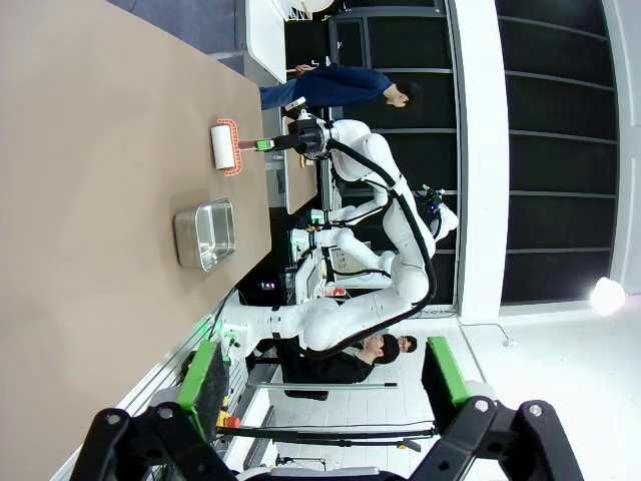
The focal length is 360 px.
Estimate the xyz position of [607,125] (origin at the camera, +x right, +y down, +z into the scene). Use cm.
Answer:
(362.9, -151.7, 335.8)

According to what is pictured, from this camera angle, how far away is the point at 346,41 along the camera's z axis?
3.903 m

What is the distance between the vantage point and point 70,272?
37.9 cm

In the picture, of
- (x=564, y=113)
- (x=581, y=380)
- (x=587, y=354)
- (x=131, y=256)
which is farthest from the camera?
(x=564, y=113)

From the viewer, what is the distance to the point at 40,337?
1.042 ft

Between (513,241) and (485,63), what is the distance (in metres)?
2.153

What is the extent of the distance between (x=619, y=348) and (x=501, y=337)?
1523 mm

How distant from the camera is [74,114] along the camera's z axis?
37.3 cm

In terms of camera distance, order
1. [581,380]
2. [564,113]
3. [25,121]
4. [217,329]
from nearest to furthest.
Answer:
[25,121]
[217,329]
[581,380]
[564,113]

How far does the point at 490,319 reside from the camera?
4.350 m

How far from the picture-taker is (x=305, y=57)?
4068mm

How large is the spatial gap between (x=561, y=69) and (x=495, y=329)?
328.3 cm

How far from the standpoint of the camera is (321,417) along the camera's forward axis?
9.153ft

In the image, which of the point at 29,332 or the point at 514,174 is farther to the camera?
the point at 514,174

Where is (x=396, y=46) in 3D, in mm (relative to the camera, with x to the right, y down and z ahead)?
(917, -2370, 3808)

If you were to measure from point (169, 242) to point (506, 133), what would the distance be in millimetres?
4081

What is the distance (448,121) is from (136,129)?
4127 millimetres

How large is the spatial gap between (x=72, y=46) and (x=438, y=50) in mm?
4317

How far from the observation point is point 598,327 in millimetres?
3498

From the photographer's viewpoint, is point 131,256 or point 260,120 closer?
point 131,256

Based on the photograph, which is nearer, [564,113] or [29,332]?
[29,332]

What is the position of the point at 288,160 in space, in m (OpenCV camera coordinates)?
(-0.181, -0.517, 2.155)

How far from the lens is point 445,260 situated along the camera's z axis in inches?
172.34
